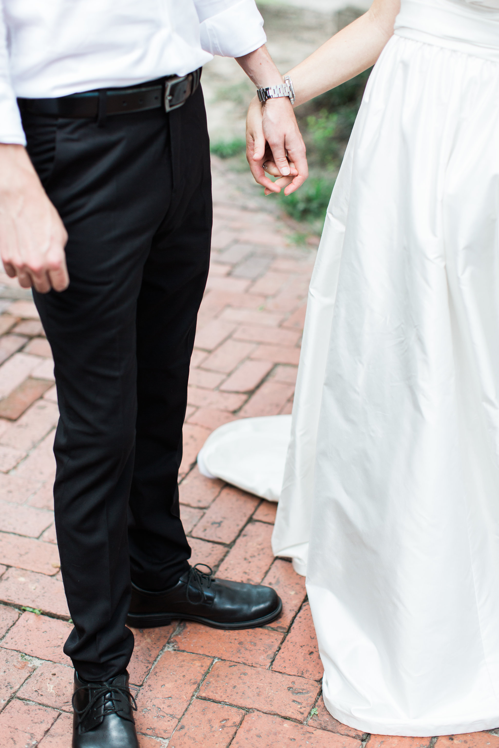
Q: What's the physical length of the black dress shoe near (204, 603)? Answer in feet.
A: 1.0
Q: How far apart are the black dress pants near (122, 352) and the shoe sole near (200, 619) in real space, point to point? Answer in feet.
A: 2.2
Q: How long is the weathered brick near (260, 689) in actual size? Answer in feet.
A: 0.7
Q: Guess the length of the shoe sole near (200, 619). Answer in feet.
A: 0.9
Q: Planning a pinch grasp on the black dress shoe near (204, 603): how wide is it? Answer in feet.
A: 0.4
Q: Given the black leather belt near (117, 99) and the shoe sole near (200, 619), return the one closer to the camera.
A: black leather belt
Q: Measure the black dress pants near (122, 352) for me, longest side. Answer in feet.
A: 3.0
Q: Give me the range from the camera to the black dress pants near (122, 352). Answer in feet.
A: 6.0
